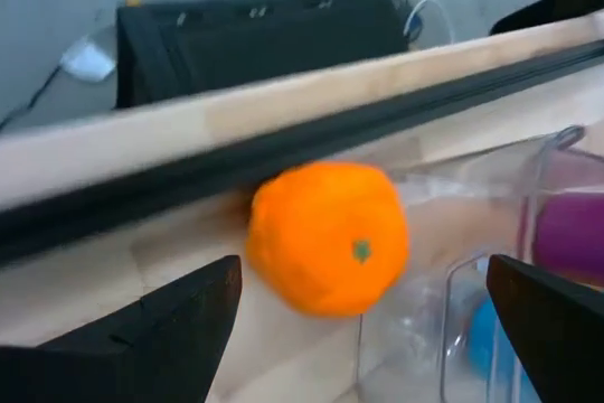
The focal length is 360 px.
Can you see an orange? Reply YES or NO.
YES.
